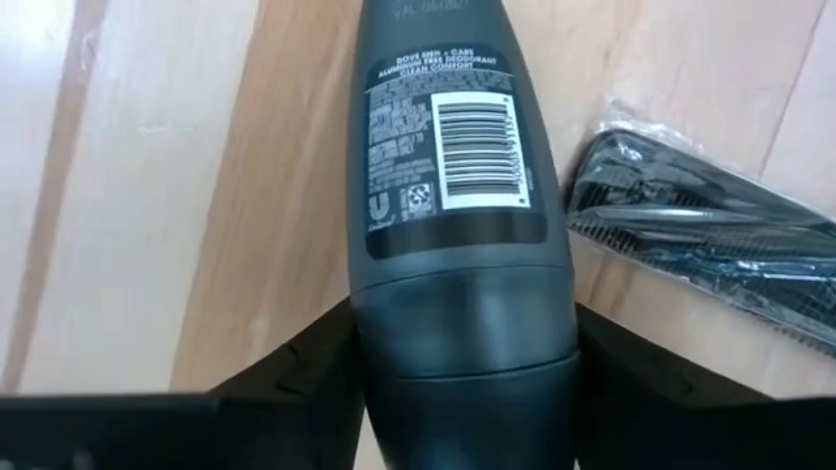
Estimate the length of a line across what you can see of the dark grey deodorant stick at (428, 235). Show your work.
Real span ≈ 4.2 cm
Opposite edges: (349, 240), (566, 229)
Span in pixels = sqrt((566 - 349)^2 + (240 - 229)^2) = 217 px
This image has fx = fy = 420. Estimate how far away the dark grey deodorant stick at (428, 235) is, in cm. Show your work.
Depth = focal length * real span / span in pixels = 420 * 4.2 / 217 = 8.1 cm
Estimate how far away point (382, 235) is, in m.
0.08
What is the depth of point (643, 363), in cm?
6.8
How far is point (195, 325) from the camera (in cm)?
11.2
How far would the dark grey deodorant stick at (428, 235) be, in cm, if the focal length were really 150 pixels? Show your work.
Depth = focal length * real span / span in pixels = 150 * 4.2 / 217 = 2.9 cm
